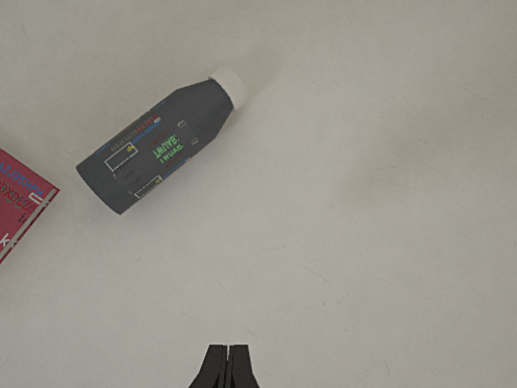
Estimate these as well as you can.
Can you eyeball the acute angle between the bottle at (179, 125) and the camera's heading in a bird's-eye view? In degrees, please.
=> 48 deg.
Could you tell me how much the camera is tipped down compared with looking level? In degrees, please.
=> 76 deg.
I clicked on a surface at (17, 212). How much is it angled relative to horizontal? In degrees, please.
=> 0 deg.
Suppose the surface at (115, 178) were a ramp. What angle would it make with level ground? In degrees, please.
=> 26 deg.
